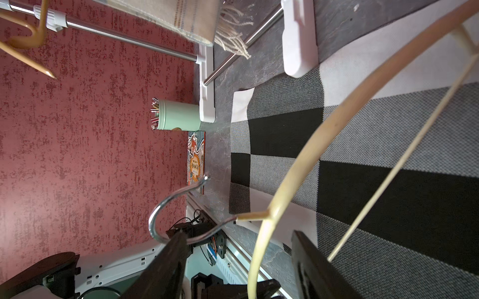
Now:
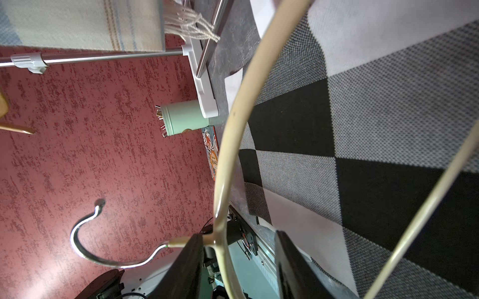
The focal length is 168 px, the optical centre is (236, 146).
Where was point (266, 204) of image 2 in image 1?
[249, 202]
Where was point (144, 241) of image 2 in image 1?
[94, 236]
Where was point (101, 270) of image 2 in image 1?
[28, 263]
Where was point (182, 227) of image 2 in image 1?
[142, 228]
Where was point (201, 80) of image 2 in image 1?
[207, 88]
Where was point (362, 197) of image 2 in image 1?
[334, 188]
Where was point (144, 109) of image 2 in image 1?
[136, 97]
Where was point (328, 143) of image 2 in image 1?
hidden
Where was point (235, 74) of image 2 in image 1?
[245, 91]
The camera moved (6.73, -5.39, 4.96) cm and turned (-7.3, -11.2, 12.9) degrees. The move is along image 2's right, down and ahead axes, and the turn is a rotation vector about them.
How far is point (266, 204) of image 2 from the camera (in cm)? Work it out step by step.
Match in image 1: (249, 202)
Lens distortion: small
Corrected for the turn = (249, 202) rotated by (7.3, 11.2, -12.9) degrees = (292, 173)
Shift in y = 173 - 204 = -31 px
Pixels from centre = 173 - 146 = 27 px
Depth = (focal length · move down - pixels from centre · move ahead) / shift = (168 · (-5.39) - 27 · 4.96) / (-31) = (-905.52 - 133.92) / (-31) = -1039.44 / (-31) = 33.5 cm
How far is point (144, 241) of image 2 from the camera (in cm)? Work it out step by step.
Match in image 1: (94, 236)
Lens distortion: small, but non-square pixels can throw off triangulation
Depth by eye ≈ 74.3 cm
